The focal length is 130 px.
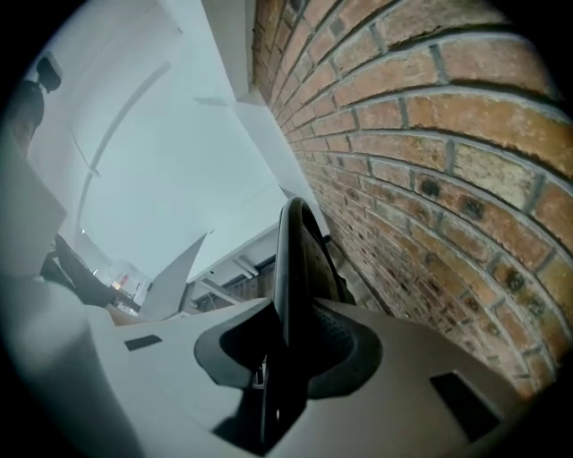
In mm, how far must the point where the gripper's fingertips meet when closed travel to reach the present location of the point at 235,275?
1550

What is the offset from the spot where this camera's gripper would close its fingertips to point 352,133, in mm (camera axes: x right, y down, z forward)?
(149, -278, 146)

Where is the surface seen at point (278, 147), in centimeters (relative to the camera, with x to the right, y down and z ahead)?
(-7.4, -56.0, 80.3)

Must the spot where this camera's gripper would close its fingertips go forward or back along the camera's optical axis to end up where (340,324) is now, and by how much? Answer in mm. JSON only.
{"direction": "back", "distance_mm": 42}

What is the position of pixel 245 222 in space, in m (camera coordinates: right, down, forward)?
(-0.267, -0.056, 0.787)

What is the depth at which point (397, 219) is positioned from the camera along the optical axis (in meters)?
0.270

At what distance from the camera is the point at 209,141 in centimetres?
72.7

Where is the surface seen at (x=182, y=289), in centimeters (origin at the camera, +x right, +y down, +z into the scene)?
(-65.9, 35.3, 65.6)

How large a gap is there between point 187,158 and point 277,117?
0.675 metres

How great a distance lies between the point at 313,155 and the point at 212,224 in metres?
0.965

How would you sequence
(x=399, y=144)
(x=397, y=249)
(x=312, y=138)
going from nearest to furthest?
(x=399, y=144), (x=397, y=249), (x=312, y=138)

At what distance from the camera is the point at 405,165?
0.578ft

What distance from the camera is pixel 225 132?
2.354 feet

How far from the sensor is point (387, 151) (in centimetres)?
19.6

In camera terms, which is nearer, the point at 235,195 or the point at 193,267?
the point at 193,267

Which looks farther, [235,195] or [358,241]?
[235,195]

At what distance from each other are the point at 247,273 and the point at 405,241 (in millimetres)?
1456

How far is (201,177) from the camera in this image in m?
0.843

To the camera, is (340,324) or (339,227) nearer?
(340,324)

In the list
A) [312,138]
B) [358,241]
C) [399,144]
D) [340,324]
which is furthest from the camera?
[358,241]

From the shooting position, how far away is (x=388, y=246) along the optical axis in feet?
1.223

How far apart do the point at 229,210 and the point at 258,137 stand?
0.588 m

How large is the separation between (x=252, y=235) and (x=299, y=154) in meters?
0.537

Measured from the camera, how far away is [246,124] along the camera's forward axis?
27.38 inches

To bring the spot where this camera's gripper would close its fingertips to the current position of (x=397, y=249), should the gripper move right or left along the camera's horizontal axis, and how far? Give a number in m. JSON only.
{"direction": "right", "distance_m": 0.315}

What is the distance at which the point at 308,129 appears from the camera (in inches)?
16.85

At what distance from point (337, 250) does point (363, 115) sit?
1145 mm
